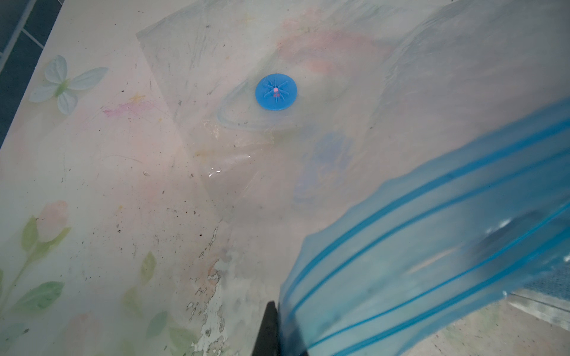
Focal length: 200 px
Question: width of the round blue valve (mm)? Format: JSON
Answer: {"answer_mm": 54}

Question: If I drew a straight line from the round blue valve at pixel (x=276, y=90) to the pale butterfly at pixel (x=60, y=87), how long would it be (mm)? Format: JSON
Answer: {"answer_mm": 307}

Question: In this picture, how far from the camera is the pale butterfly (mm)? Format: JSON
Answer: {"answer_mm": 283}

